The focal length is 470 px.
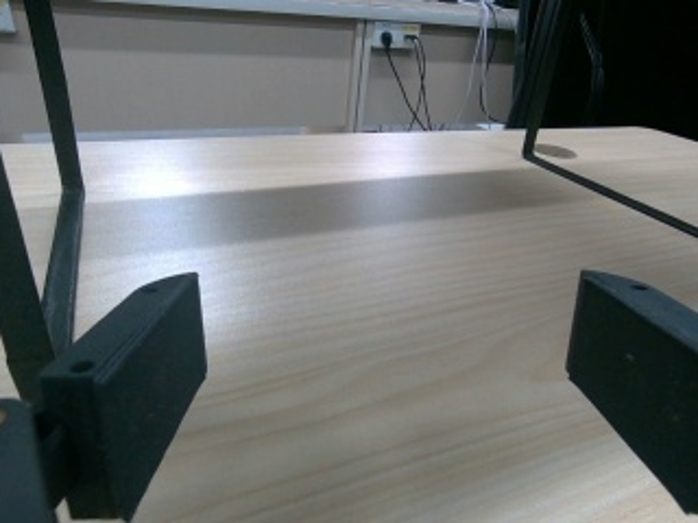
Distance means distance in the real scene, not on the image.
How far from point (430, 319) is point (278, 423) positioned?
0.108 m

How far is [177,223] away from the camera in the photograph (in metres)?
0.340

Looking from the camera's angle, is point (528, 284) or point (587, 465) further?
point (528, 284)

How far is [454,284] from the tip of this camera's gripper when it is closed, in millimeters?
194

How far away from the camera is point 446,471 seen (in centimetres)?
17.7

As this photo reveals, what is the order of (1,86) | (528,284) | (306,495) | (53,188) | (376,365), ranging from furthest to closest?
(1,86) > (53,188) > (528,284) > (376,365) > (306,495)

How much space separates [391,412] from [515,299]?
0.127m

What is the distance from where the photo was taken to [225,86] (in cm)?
130.3

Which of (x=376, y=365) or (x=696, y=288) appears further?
(x=696, y=288)

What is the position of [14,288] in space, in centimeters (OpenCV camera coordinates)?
(-11.9, 1.0, 16.6)

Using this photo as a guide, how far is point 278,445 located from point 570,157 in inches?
21.67

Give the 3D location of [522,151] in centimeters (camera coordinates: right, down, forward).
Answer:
(21.1, -13.4, 57.5)

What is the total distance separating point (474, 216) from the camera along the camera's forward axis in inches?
15.64

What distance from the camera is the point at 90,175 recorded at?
1.324 feet

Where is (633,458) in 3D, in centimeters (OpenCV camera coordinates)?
(11.4, 7.9, 18.8)

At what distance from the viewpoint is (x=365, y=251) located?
326 mm

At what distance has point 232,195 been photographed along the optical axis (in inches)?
15.48

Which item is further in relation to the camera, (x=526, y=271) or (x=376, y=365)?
(x=526, y=271)

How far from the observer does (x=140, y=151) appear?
1.526 ft

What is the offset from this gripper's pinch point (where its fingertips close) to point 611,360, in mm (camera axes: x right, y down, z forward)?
(38, 12, -26)

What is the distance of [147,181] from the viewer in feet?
1.319

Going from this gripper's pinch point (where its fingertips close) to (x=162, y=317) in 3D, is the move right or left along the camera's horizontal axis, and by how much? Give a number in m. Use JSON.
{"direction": "left", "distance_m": 0.041}

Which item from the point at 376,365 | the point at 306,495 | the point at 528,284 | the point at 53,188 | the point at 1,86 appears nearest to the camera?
the point at 306,495

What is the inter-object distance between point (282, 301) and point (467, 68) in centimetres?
152.5

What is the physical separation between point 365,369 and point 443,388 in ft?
0.122

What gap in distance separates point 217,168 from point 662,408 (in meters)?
0.424

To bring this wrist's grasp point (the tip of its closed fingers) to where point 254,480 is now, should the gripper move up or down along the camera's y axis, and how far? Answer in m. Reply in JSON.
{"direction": "down", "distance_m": 0.072}
